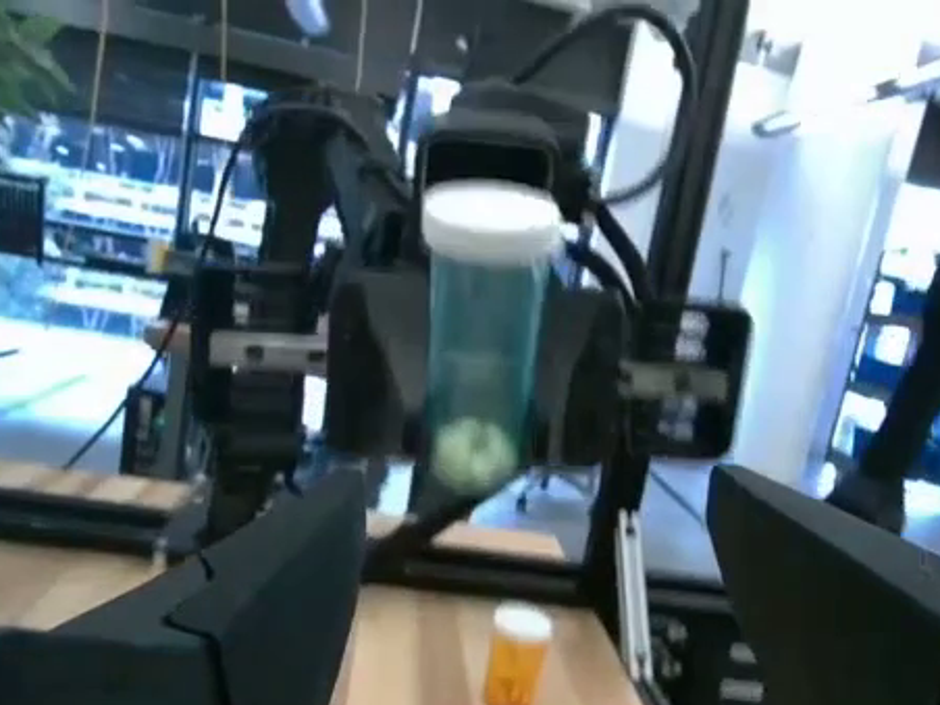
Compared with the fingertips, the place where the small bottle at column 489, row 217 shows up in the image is higher.
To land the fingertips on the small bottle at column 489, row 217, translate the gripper 0.7 centimetres to the left, 4.1 centimetres up and 3.1 centimetres forward.
